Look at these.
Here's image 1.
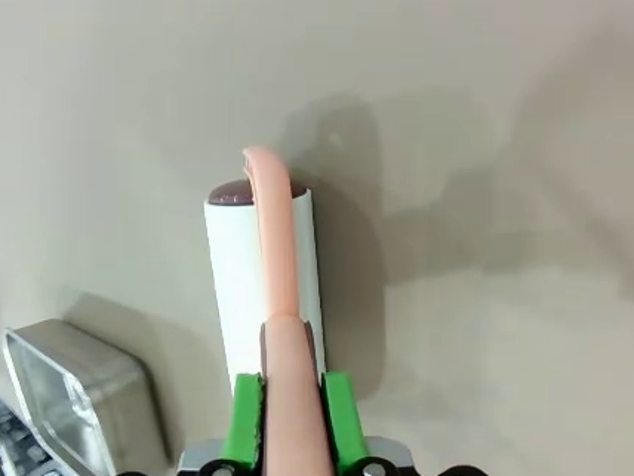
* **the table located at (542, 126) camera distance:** 6.5 inches
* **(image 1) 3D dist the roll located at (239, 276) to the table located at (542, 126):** 5.0 inches
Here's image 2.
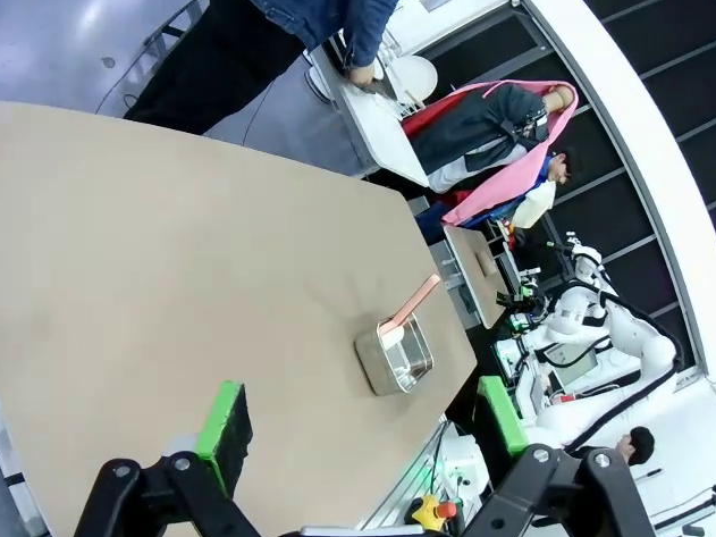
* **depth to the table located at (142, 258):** 15.6 inches
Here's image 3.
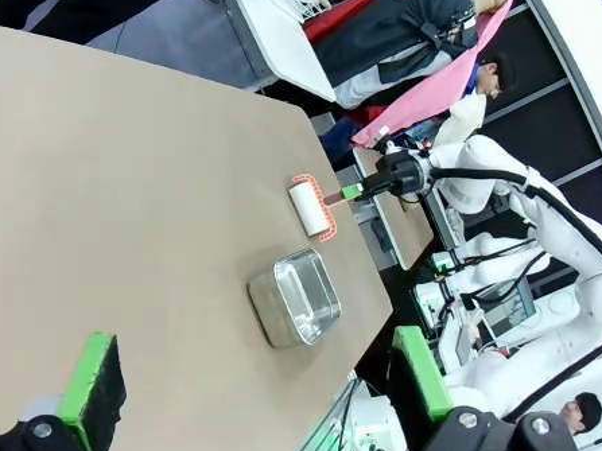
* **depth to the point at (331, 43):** 80.5 inches
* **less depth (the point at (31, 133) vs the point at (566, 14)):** the point at (31, 133)
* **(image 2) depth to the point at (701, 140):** 128.3 inches
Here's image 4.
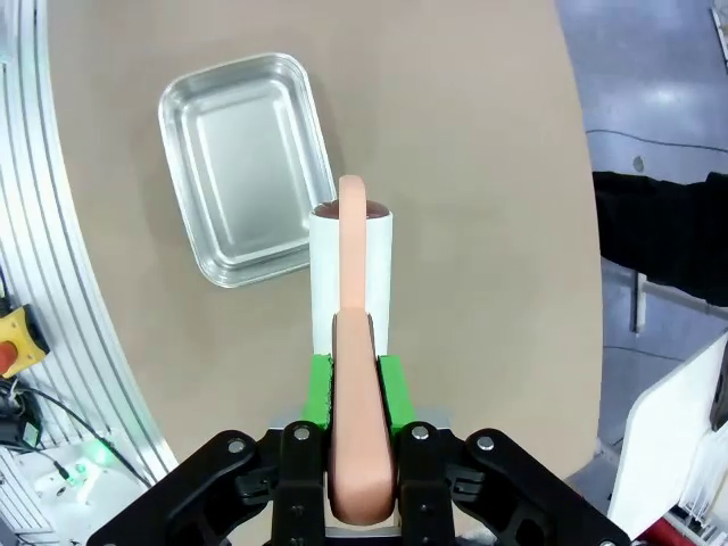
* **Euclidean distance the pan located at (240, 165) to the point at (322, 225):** 8.3 inches
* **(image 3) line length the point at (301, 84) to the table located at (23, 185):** 45.9 inches
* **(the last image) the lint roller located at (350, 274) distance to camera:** 7.2 inches
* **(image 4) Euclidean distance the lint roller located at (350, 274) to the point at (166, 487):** 4.7 inches
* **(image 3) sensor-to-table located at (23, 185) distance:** 15.8 inches
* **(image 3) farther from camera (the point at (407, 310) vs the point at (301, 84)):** the point at (407, 310)
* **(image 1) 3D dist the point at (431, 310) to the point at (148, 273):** 7.9 inches
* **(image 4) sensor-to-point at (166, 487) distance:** 3.3 inches
